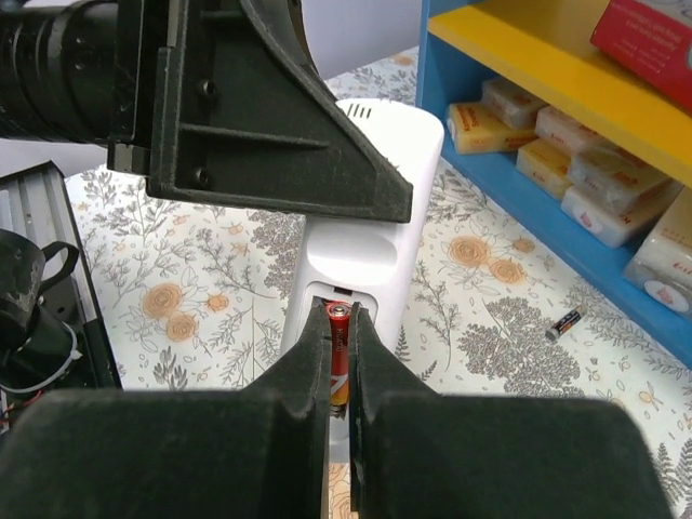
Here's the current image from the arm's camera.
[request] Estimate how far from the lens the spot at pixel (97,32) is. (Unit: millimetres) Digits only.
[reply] 156
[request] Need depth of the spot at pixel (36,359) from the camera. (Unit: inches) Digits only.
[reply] 12.9
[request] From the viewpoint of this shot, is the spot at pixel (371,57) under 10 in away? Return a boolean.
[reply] false
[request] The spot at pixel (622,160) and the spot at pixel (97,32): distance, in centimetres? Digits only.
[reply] 41.2
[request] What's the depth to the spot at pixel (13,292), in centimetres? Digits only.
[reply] 28.0
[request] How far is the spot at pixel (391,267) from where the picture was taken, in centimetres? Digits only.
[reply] 15.2
